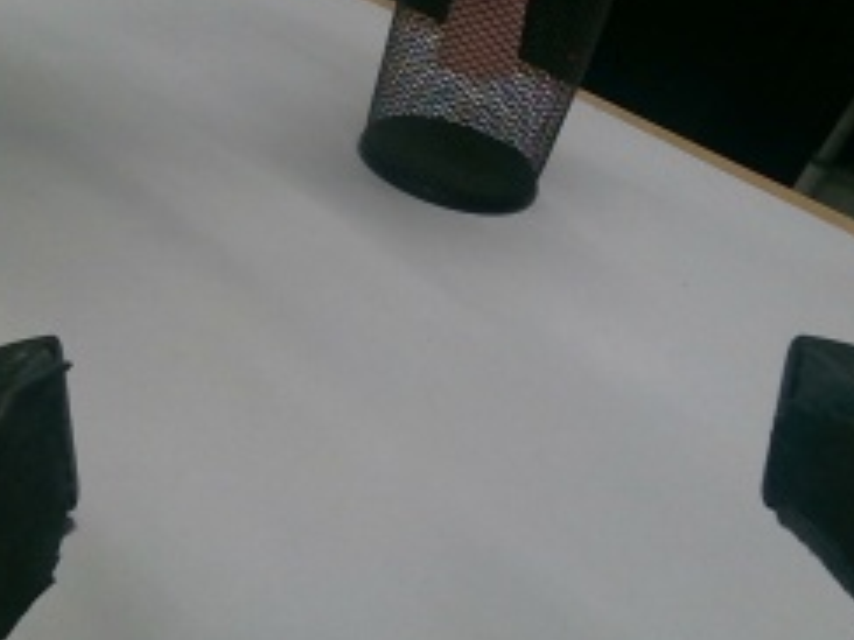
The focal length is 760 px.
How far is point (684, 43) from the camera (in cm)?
159.3
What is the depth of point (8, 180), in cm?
25.4
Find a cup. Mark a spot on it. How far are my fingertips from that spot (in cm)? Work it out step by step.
Where the fingertips would meet: at (415, 358), depth ~ 11.2 cm
Cup: at (498, 12), depth ~ 27.3 cm
Ahead = object depth - fingertip depth = 27.3 - 11.2 = 16.1 cm
Right of the fingertips ~ 4.3 cm
Down from the fingertips ~ -11.5 cm
Straight-line distance = sqrt(ahead**2 + right**2 + down**2) = sqrt(16.1**2 + 4.3**2 + (-11.5)**2) = 20.2 cm
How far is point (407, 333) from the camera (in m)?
0.24
